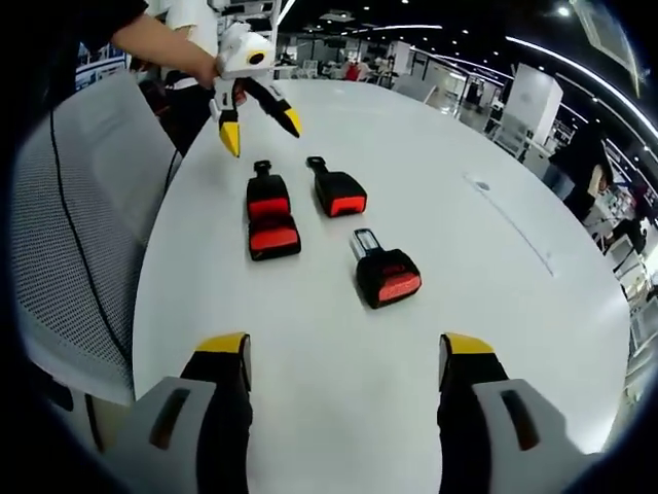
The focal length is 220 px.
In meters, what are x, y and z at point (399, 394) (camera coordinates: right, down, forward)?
(0.051, 0.120, 0.144)

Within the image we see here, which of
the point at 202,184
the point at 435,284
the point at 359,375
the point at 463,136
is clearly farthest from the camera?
the point at 463,136

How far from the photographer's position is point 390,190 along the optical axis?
0.342 meters

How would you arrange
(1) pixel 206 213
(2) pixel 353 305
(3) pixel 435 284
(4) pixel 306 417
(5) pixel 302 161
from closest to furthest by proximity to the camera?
1. (4) pixel 306 417
2. (2) pixel 353 305
3. (3) pixel 435 284
4. (1) pixel 206 213
5. (5) pixel 302 161

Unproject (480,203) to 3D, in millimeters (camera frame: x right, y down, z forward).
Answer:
(303, -94, 383)

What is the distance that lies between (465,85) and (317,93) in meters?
4.854

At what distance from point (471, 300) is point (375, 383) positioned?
15.0 cm

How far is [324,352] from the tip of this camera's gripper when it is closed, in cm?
4.9

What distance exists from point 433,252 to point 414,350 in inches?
5.26

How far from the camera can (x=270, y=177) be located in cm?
27.6

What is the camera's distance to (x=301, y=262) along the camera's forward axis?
0.736ft

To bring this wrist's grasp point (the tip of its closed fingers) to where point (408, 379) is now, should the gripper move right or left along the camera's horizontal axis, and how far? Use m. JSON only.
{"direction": "right", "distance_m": 0.057}

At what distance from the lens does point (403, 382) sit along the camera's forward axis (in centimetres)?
15.2

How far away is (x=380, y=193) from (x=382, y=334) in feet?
0.732

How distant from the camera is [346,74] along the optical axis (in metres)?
3.414

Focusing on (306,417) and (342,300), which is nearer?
(306,417)

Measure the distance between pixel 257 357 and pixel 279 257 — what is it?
0.106 m

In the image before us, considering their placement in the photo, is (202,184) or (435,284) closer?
(435,284)

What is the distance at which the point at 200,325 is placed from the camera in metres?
0.161

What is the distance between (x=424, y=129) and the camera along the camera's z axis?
65.3 cm

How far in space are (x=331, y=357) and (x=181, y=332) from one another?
13.8 cm

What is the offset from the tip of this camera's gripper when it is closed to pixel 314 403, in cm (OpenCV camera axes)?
(-2.1, 5.7, 0.9)

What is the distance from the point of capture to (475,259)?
0.862 ft

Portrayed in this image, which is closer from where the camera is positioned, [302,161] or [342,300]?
[342,300]

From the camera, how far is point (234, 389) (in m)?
0.062

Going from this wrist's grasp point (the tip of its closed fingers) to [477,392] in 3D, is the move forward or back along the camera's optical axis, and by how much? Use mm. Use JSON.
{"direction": "back", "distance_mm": 74}

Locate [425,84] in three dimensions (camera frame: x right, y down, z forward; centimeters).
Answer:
(65.2, -120.0, 118.5)
